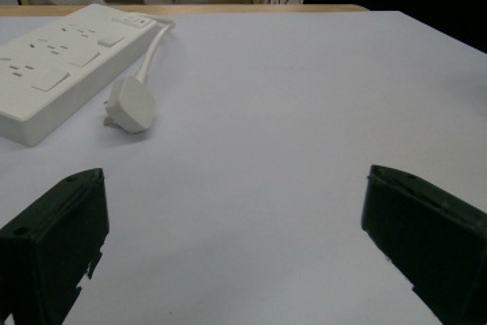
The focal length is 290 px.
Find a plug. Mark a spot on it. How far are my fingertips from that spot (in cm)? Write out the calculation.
Where the fingertips would meet: pixel (229, 182), depth ≈ 11.4 cm
Plug: pixel (131, 103), depth ≈ 22.3 cm
Ahead = object depth - fingertip depth = 22.3 - 11.4 = 10.9 cm
Right of the fingertips ≈ -6.5 cm
Down from the fingertips ≈ -5.2 cm
Total distance = √(ahead² + right² + down²) = √(10.9² + (-6.5)² + (-5.2)²) = 13.7 cm
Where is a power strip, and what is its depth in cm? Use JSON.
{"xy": [18, 90], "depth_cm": 21.9}
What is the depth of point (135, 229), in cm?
18.2
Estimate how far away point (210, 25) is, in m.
0.427
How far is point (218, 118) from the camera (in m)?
0.274
